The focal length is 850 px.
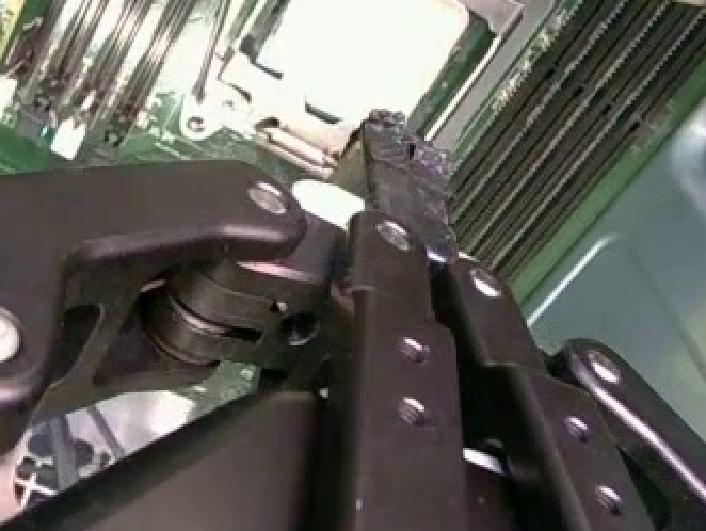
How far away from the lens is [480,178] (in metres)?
0.250

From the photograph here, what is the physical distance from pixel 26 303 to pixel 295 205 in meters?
0.048

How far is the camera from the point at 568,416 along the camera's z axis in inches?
3.81

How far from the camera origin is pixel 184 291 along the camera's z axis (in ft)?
0.347

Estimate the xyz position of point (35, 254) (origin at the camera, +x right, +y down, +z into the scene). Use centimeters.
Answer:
(-3.1, -0.1, 8.0)

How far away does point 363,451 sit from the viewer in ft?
0.246

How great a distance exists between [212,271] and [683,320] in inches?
5.76

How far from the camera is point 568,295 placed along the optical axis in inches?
10.27

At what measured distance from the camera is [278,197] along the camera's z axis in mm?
115

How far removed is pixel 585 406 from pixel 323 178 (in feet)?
0.506

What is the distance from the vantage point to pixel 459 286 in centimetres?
12.2

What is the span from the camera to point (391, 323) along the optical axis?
0.098 meters

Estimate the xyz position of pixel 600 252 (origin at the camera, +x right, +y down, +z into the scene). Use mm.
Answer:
(73, -4, 255)

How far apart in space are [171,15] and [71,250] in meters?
0.152

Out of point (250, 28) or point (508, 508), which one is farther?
point (250, 28)

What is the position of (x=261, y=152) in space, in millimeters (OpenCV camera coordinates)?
(-27, -33, 246)

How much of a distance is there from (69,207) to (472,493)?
0.052m

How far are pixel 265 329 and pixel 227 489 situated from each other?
1.57 inches

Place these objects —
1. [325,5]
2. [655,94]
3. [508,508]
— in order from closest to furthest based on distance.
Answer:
[508,508]
[325,5]
[655,94]

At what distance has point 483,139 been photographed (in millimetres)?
243

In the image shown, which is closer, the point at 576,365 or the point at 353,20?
the point at 576,365

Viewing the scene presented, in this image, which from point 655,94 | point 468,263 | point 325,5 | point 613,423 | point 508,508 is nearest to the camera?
point 508,508

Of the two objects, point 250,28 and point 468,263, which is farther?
point 250,28
